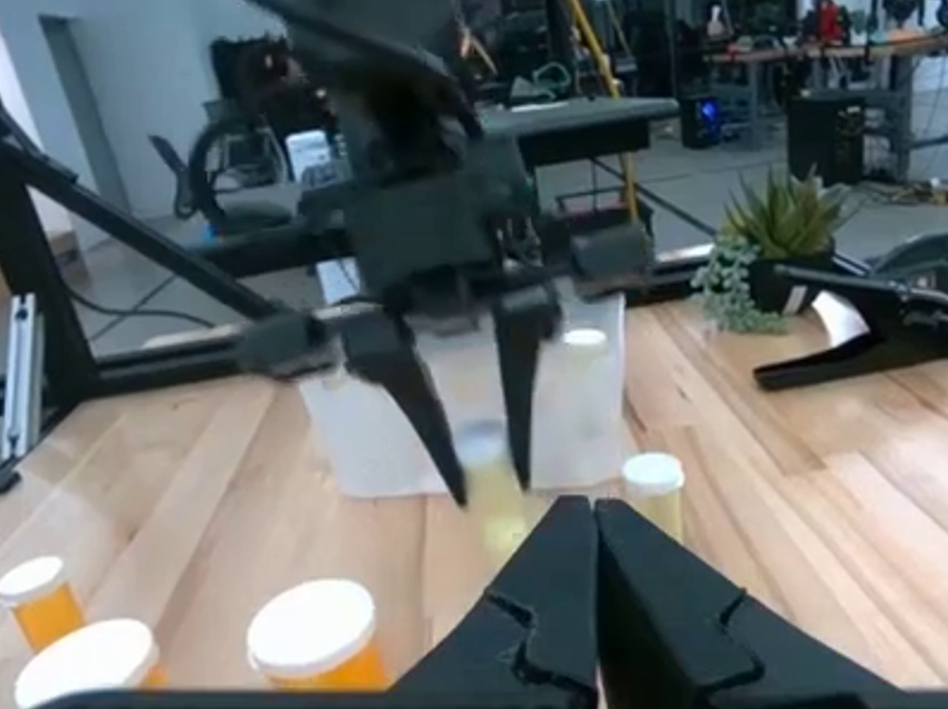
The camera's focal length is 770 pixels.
<question>Which way would a fan aimed from the white cap @ x=310, y=626 at the bottle cap @ x=36, y=579 push the air, right or left as seen by the camera?</question>
<answer>left</answer>
<question>To check whether a tray fits between them, you run a ruler from the white cap @ x=310, y=626 toward the bottle cap @ x=36, y=579. Which way in the picture does it point, right or left?</question>
<answer>left</answer>
